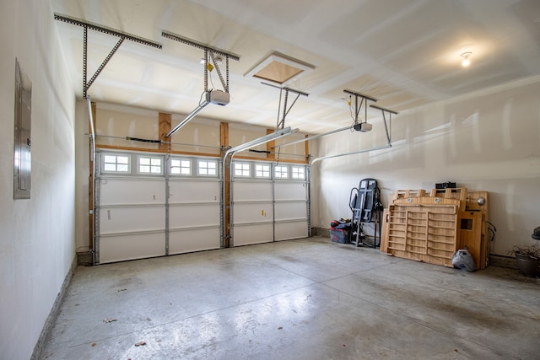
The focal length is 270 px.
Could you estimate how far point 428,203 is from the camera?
544 centimetres

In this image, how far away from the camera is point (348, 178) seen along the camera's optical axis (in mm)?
7680

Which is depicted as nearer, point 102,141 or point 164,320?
point 164,320

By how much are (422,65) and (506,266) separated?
3.84 meters

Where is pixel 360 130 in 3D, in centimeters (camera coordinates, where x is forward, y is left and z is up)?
(506, -171, 94)

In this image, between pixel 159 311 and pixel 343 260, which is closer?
pixel 159 311

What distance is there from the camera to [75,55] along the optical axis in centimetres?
365

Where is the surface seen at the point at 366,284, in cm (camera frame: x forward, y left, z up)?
(399, -143, -155)

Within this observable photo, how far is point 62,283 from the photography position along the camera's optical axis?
11.5 ft

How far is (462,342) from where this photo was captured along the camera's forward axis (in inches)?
95.0

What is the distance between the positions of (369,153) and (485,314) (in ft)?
15.5

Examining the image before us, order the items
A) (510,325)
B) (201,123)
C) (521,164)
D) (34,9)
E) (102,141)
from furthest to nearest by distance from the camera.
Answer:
(201,123) > (102,141) > (521,164) > (510,325) > (34,9)

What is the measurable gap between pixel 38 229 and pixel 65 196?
1983 mm

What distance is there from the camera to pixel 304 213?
8375 mm

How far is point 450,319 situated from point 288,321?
174cm

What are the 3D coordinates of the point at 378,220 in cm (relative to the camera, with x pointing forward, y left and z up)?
(682, -275, -103)

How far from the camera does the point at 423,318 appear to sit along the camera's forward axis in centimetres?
289

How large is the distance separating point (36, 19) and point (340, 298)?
4180 millimetres

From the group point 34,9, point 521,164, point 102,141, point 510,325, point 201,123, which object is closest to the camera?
point 34,9

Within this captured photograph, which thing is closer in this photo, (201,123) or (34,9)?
(34,9)

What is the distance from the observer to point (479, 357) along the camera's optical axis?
7.24 ft

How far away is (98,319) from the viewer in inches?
118

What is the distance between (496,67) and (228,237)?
245 inches
